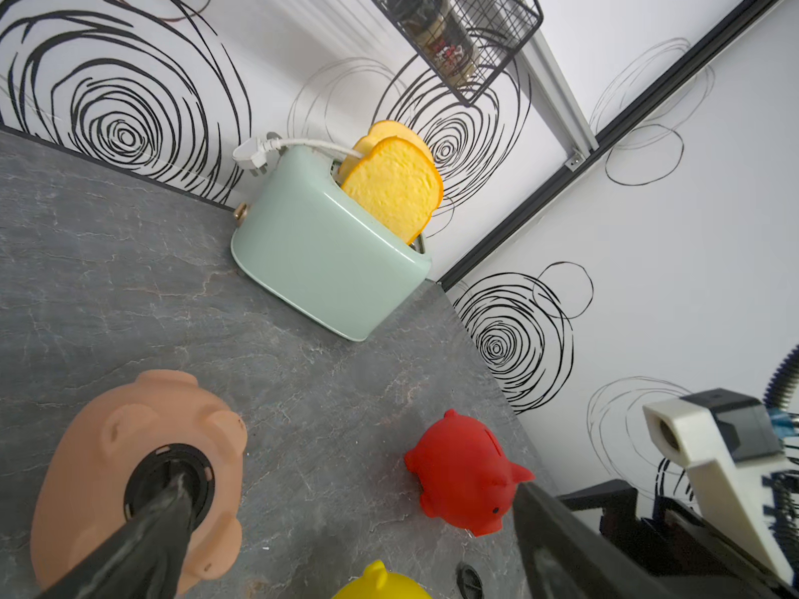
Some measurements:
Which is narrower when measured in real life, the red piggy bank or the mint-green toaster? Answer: The red piggy bank.
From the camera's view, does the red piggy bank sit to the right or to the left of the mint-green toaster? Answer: Right.
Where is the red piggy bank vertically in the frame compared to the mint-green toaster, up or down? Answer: Down.
